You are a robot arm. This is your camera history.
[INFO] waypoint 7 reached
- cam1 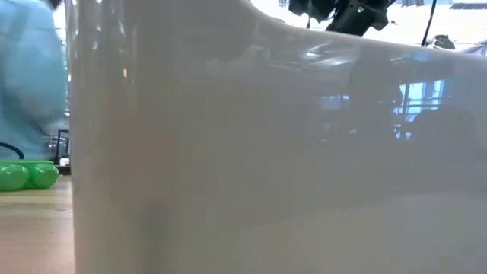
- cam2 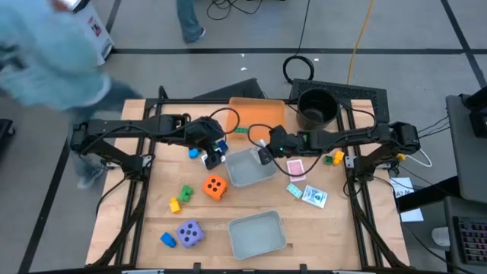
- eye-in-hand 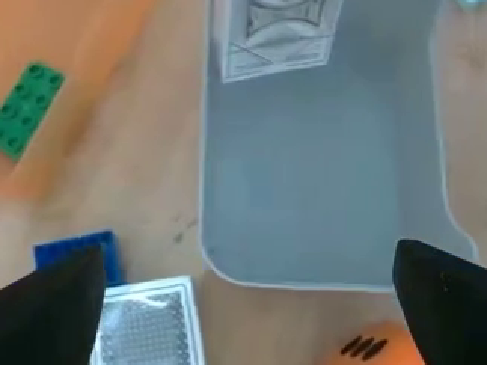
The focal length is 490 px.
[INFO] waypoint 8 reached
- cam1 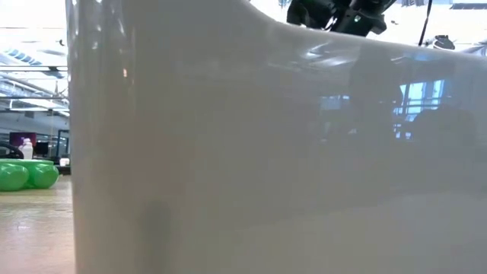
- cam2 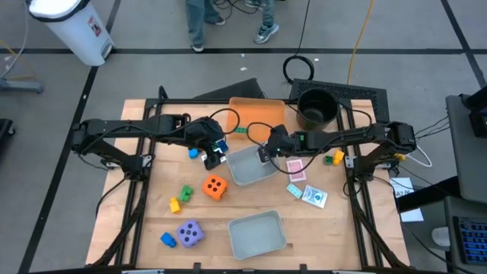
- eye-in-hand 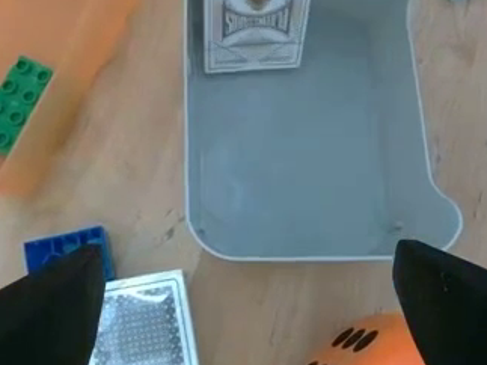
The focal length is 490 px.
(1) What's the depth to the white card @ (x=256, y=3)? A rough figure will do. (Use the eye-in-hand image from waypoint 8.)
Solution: 30 centimeters
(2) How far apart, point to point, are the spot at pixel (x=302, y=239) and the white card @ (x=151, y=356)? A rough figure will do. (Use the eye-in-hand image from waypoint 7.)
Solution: 12 centimeters
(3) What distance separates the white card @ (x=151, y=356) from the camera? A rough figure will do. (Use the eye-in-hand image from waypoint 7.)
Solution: 28 centimeters
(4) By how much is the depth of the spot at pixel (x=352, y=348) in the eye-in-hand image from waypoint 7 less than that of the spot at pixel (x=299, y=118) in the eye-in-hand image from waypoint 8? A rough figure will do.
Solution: 6 centimeters
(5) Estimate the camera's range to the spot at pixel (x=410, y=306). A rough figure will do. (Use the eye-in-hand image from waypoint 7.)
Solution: 10 centimeters
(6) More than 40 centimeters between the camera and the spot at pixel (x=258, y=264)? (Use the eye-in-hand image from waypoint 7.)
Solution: No
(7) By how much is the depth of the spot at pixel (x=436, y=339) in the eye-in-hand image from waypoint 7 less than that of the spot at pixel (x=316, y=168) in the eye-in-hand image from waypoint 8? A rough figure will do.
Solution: 24 centimeters
